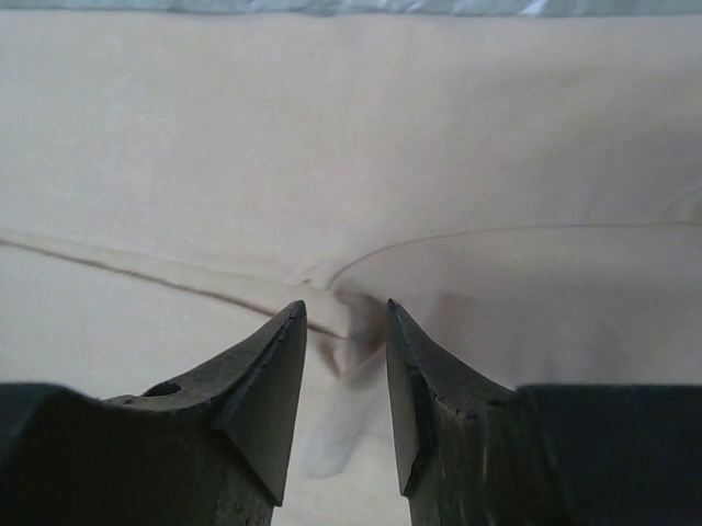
Checking: how far is the surface at (229,434) from my camera right now?
[A] 6.7cm [B] 10.0cm

A

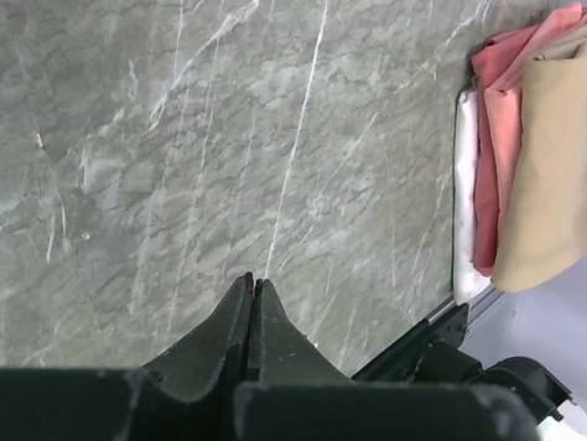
Checking: how far is the surface at (336,76) from my camera right now?
[A] 76.3cm [B] 35.2cm [C] 7.5cm [D] 16.2cm

B

